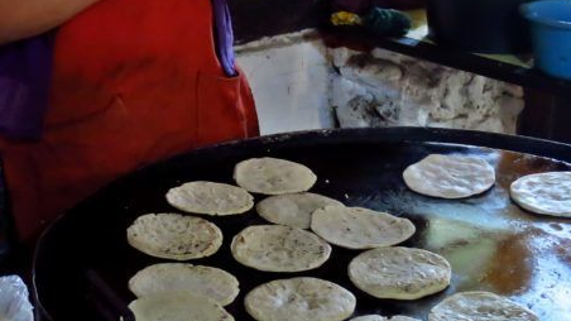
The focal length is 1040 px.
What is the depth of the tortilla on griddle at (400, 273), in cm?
198.0
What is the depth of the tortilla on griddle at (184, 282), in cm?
193.8
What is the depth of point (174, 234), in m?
2.08
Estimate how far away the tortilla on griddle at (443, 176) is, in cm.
238.7
